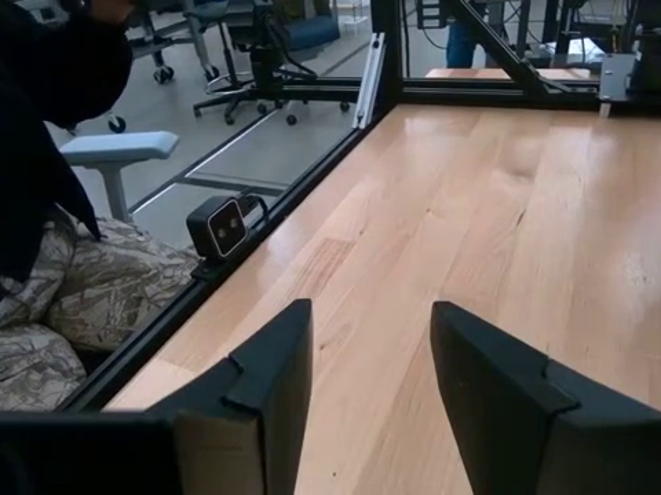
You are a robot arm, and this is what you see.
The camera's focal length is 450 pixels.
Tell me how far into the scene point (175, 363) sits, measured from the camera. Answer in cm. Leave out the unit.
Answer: 33.2
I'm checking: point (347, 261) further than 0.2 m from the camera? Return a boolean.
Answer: true
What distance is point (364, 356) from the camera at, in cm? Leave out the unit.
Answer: 31.4
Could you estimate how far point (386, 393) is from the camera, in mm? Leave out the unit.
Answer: 288
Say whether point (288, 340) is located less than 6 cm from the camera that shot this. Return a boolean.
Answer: false
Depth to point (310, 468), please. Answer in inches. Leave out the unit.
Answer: 10.0
